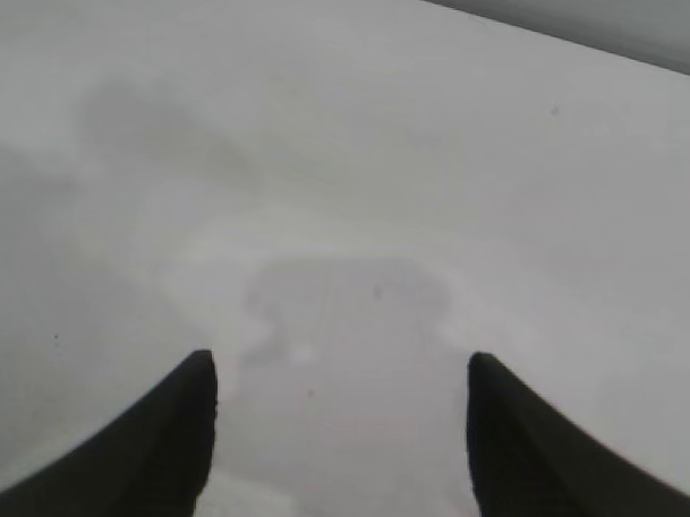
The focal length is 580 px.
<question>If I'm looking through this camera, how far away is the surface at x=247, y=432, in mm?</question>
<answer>Approx. 243 millimeters</answer>
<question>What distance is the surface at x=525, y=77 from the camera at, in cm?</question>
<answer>Approx. 27.7 centimeters</answer>
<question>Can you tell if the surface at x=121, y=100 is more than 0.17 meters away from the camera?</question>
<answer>Yes</answer>
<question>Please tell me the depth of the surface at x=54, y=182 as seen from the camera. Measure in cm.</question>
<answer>Approx. 26.3 centimeters</answer>
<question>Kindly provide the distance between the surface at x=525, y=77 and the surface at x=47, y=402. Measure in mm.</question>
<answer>Approx. 259 millimeters</answer>
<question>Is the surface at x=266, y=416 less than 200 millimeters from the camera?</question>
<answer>No</answer>
